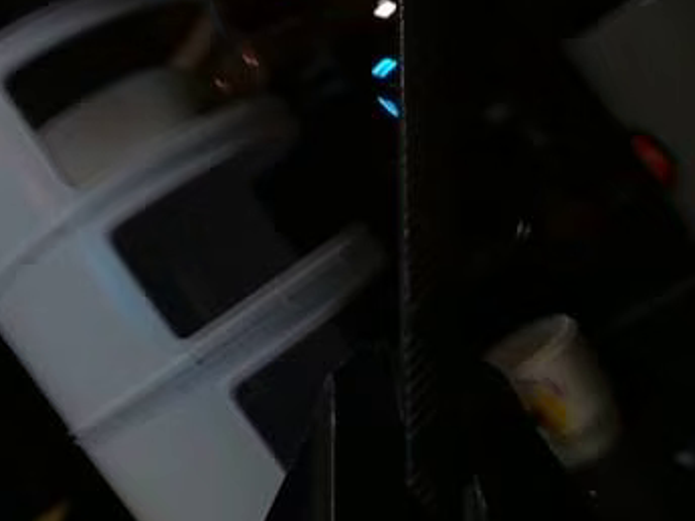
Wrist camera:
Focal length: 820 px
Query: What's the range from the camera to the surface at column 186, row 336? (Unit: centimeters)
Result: 44.5
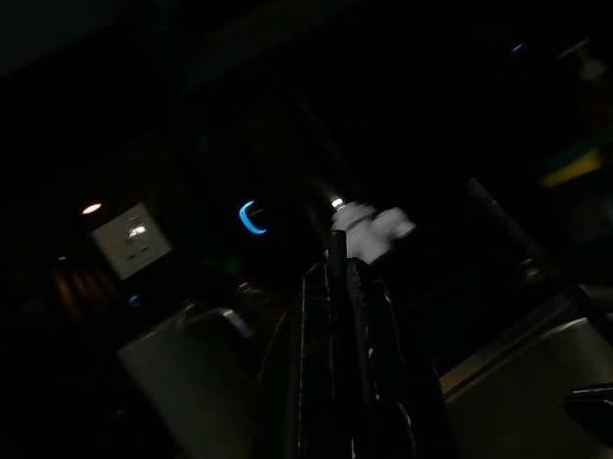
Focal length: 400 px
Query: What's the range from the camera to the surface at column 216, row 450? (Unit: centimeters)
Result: 46.5
